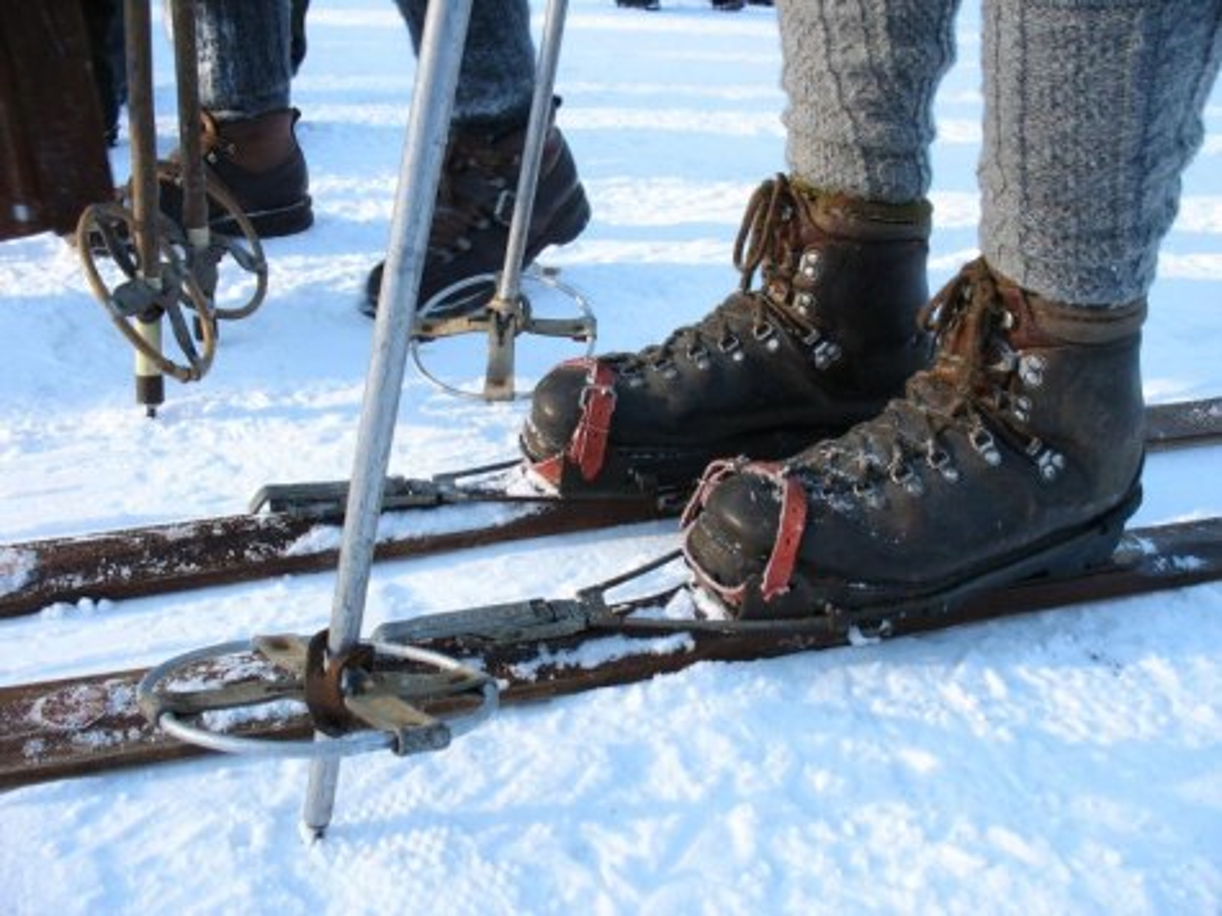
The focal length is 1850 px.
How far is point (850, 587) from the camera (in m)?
1.154
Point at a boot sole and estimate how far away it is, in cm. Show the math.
Pixel: (966, 587)
Edges: (744, 618), (1120, 536)
Size in pixels = √((1120 - 744)² + (618 - 536)²) = 385 px
Real size ≈ 24.3 cm
Depth = focal length × real size / size in pixels = 1850 × 24.3 / 385 = 116.8 cm
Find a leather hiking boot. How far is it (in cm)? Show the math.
Pixel: (942, 472)
Edges: (706, 590), (1138, 369)
Size in pixels = √((1138 - 706)² + (590 - 369)²) = 485 px
Real size ≈ 30.3 cm
Depth = focal length × real size / size in pixels = 1850 × 30.3 / 485 = 115.6 cm
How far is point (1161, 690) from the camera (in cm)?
112.5
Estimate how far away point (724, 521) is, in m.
1.156
